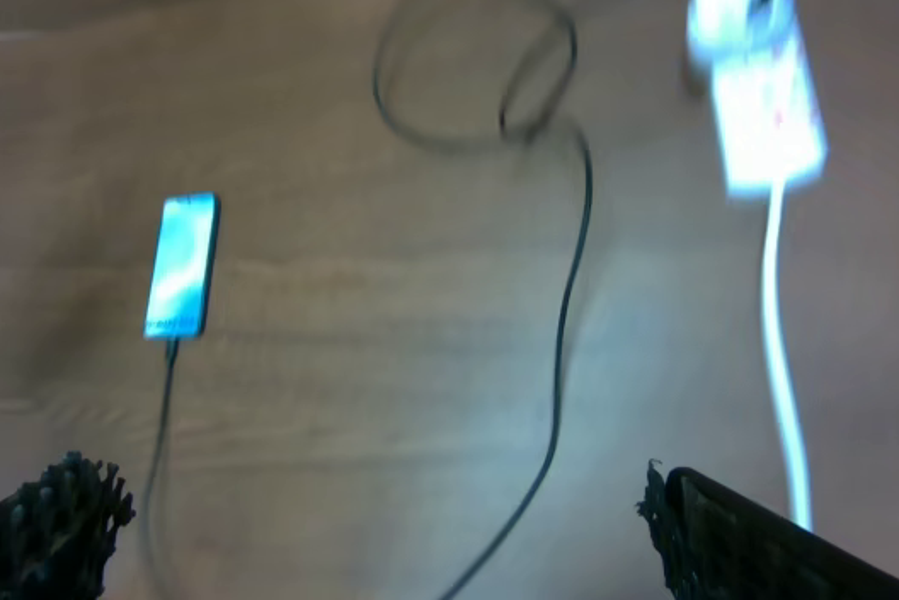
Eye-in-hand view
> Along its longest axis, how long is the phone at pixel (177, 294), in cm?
16.3 cm, roughly.
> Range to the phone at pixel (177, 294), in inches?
Depth: 23.4 in.
